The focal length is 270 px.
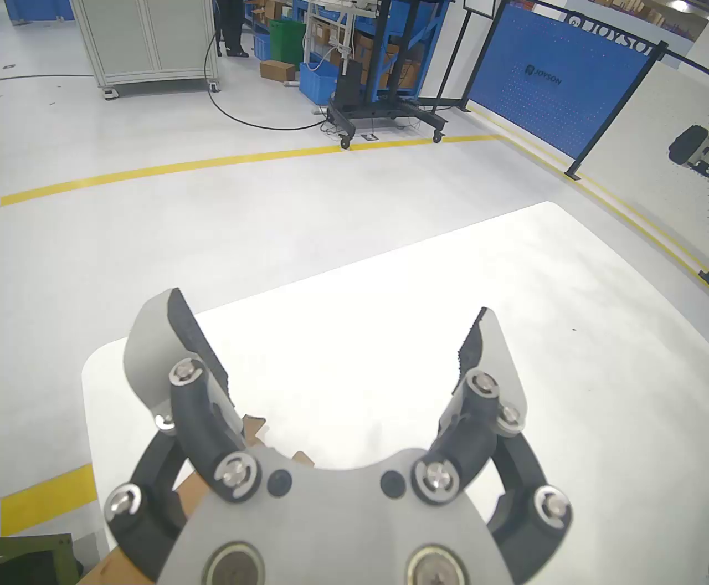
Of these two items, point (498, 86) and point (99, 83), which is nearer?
point (99, 83)

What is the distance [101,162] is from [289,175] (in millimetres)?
1027

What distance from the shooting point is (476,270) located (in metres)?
0.457

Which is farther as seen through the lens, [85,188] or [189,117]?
[189,117]

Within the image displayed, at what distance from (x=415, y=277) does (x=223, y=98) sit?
267.3 centimetres

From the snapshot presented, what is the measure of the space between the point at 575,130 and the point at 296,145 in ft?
8.576

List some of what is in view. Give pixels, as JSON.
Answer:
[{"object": "carton", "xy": [253, 430]}]

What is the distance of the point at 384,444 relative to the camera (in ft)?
0.874

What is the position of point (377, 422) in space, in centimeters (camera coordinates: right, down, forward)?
(4.1, 13.2, 27.8)

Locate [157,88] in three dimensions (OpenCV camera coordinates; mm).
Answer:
(-1522, -1754, 2083)

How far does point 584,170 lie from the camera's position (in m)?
2.381

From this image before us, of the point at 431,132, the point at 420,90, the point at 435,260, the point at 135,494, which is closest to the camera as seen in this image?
the point at 135,494

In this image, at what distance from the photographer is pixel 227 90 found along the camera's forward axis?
2.325 metres

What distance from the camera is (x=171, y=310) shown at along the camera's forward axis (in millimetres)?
94

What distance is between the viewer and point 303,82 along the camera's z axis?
2509mm

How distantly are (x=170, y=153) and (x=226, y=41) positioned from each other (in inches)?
107.65

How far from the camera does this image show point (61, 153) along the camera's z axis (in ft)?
4.426

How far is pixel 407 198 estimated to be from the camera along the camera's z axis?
166.6cm
